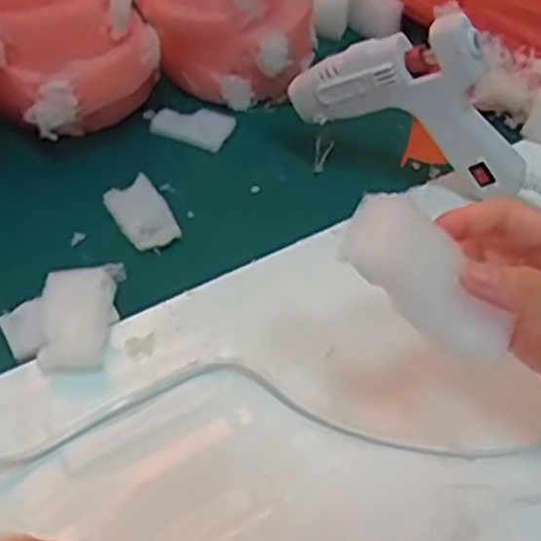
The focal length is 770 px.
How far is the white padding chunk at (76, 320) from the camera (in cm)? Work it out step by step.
Opposite edges: (77, 268), (77, 371)
Physical size ~ 5.0 cm
Apparent size = 371 - 268 = 103 px
Distance = focal length * physical size / apparent size = 770 * 5.0 / 103 = 37.4 cm
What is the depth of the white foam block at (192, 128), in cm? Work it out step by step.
Opposite edges: (156, 113), (229, 136)
Physical size ~ 4.9 cm
Apparent size = sqrt((229 - 156)**2 + (136 - 113)**2) = 77 px
Distance = focal length * physical size / apparent size = 770 * 4.9 / 77 = 49.0 cm
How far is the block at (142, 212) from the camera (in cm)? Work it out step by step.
Opposite edges: (138, 173), (179, 238)
Physical size ~ 4.4 cm
Apparent size = sqrt((179 - 138)**2 + (238 - 173)**2) = 77 px
Distance = focal length * physical size / apparent size = 770 * 4.4 / 77 = 44.0 cm
